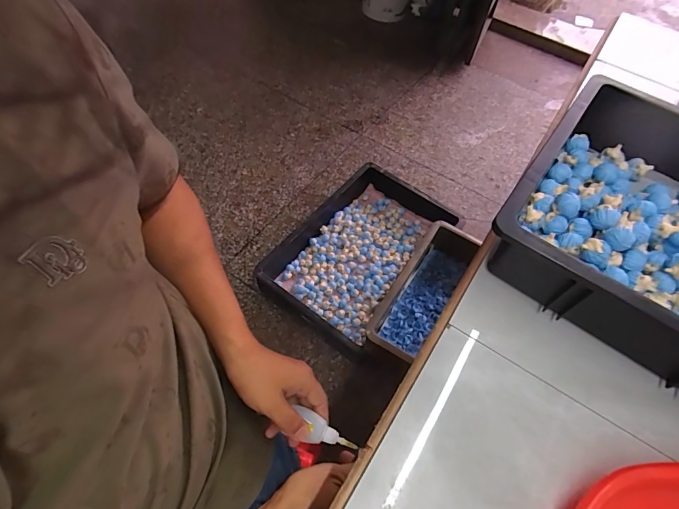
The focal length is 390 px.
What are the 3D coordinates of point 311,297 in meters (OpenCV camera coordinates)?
(-0.083, 0.129, 1.181)

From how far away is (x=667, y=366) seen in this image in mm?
354

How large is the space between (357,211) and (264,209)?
328 mm

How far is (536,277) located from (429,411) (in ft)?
0.55

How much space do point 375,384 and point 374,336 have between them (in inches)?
10.25

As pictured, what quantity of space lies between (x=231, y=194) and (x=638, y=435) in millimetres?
1287

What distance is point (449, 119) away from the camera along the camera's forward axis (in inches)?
64.94

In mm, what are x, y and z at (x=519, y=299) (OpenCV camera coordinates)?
(197, 49, 415)

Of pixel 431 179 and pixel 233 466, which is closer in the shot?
pixel 233 466

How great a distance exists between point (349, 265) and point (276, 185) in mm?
424

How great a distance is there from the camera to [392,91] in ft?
5.67

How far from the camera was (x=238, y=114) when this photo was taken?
160.0 centimetres

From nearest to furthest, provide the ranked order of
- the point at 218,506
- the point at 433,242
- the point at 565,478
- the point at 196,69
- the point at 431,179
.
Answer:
the point at 565,478 < the point at 218,506 < the point at 433,242 < the point at 431,179 < the point at 196,69

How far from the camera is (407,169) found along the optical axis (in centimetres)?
148.9

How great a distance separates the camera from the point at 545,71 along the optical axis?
190.2 centimetres

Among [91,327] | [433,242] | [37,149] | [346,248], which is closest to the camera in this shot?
[37,149]

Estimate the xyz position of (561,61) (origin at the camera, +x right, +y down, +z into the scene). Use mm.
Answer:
(1125, -978, 1917)

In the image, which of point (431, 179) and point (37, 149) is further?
point (431, 179)

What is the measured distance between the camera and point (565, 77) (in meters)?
1.85

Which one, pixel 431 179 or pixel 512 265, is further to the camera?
pixel 431 179

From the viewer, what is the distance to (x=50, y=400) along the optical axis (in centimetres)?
23.1

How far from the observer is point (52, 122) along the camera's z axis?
220 millimetres

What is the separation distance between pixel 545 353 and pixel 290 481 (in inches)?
11.72
